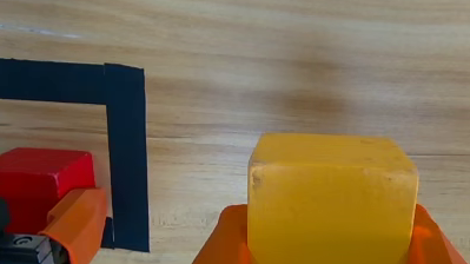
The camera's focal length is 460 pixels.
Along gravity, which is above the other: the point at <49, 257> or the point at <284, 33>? The point at <49, 257>.
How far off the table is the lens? About 23.8 cm.
